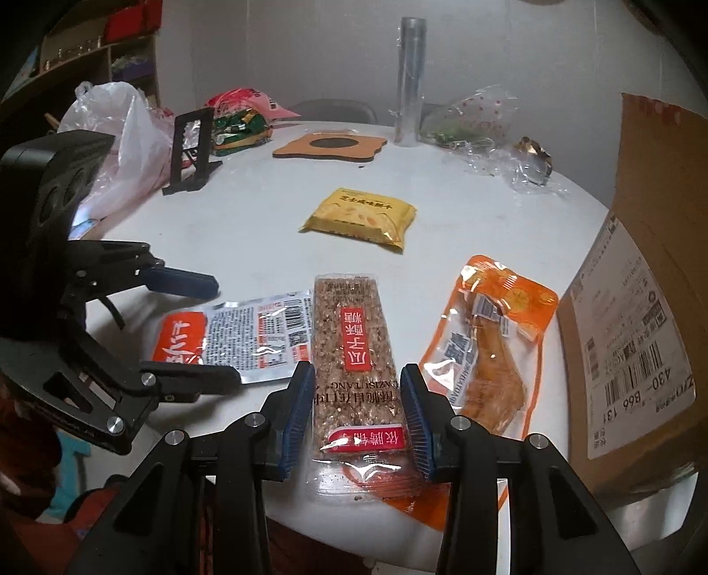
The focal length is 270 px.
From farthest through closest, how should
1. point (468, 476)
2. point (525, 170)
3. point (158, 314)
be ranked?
point (525, 170) > point (158, 314) > point (468, 476)

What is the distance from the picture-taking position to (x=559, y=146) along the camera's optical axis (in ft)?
2.48

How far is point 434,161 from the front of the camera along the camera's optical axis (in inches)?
16.99

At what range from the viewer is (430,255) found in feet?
0.75

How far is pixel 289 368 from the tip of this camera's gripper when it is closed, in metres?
0.04

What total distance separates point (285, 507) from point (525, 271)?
261mm

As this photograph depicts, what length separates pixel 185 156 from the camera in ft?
1.15

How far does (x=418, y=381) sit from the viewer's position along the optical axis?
0.10 metres

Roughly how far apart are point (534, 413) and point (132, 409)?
0.675 ft

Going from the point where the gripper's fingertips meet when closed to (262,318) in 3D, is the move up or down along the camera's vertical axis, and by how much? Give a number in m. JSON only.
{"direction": "up", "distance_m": 0.026}

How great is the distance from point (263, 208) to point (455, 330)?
240 millimetres

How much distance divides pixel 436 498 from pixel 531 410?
0.08m

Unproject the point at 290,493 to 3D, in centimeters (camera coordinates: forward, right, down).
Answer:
(10.3, -3.0, 9.1)

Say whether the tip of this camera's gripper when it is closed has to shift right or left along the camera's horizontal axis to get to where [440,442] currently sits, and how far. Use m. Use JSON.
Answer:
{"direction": "right", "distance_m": 0.025}

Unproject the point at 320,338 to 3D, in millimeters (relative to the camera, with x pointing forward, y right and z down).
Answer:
(136, -17, 19)

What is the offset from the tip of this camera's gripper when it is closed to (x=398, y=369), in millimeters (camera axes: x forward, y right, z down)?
(23, 24, 2)

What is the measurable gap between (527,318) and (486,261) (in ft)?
0.18

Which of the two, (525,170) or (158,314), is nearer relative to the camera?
(158,314)

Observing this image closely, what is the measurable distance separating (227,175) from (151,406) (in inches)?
15.87

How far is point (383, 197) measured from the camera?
0.27m

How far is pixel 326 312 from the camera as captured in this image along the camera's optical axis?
14.8 cm

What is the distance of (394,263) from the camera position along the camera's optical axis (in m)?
0.22

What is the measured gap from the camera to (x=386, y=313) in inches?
7.12

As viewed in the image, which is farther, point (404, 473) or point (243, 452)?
point (404, 473)

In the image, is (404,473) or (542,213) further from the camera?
(542,213)

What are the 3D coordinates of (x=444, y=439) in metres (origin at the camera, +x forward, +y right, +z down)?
(0.073, 0.028, 0.042)

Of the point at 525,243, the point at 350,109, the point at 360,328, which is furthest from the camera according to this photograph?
the point at 350,109
